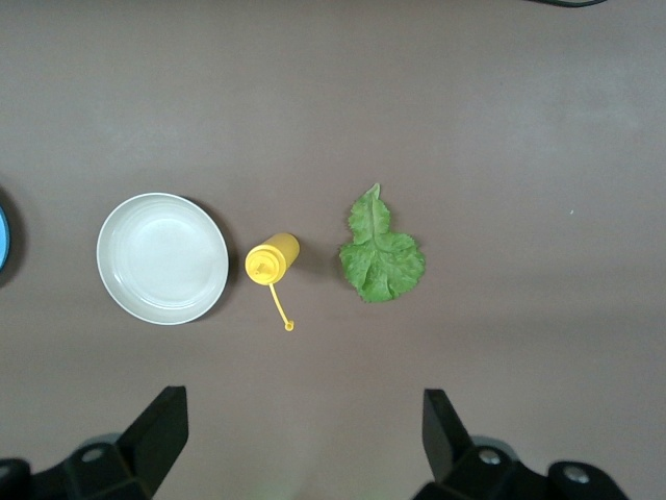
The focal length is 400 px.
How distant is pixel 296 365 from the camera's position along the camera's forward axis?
0.634 m

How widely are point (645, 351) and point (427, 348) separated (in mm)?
330

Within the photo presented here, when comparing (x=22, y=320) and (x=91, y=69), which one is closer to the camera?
(x=91, y=69)

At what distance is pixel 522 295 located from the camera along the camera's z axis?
599 mm

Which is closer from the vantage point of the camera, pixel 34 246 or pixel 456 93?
pixel 456 93

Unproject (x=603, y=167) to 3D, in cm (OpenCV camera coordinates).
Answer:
(37.7, -11.9, 56.2)

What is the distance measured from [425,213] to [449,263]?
0.083 meters

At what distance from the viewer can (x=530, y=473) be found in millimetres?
106

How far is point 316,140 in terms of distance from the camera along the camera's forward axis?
574 millimetres

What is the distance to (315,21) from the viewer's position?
54.7 centimetres

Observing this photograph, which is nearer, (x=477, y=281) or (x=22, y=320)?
(x=477, y=281)

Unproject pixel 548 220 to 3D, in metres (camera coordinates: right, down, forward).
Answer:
(0.308, -0.045, 0.578)

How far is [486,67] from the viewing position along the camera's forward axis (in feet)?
1.795

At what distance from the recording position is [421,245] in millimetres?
594

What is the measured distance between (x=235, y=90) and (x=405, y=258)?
340 millimetres

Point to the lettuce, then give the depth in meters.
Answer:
(381, 255), 0.580 meters

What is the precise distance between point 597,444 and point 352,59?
0.698 metres

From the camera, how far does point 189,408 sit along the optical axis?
65.5 centimetres
